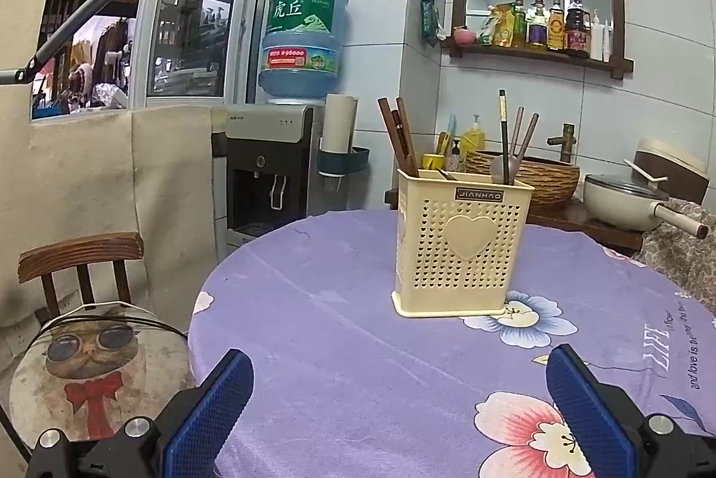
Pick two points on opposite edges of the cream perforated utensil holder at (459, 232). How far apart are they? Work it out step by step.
Physical size ≈ 13.6 cm
Opposite edges: (397, 242), (517, 248)
Size in the image = √((517 − 397)² + (248 − 242)²) = 120 px
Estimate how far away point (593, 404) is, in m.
0.08
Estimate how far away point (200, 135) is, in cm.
98.4
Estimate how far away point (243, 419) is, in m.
0.23
